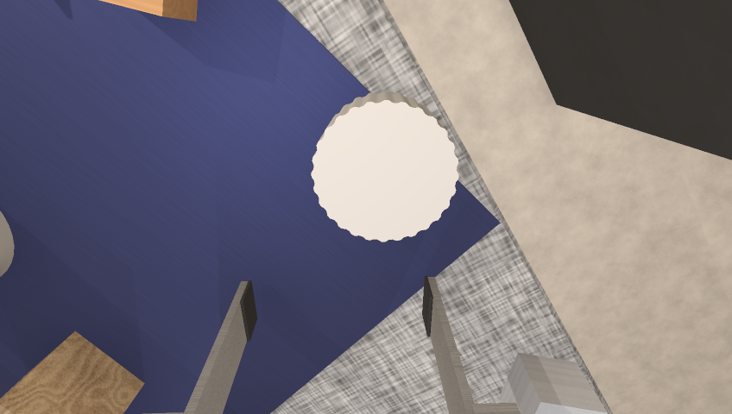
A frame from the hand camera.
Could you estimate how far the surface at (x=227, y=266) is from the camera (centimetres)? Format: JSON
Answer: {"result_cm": 19.1}
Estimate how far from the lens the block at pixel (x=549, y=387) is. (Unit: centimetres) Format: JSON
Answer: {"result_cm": 18.9}
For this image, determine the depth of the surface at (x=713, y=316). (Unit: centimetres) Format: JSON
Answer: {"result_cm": 117.5}
